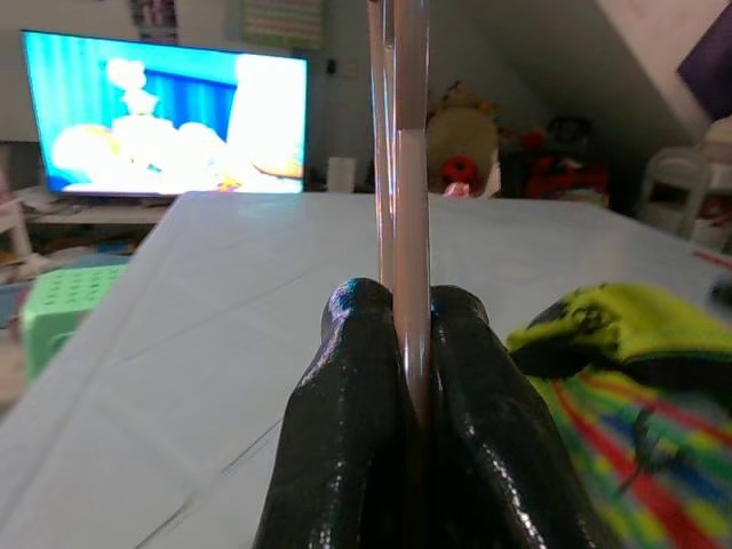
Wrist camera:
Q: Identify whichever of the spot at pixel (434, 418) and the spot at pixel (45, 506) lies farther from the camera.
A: the spot at pixel (45, 506)
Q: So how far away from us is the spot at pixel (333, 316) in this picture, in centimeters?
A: around 8.2 centimeters
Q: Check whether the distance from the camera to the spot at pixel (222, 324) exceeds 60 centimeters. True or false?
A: false
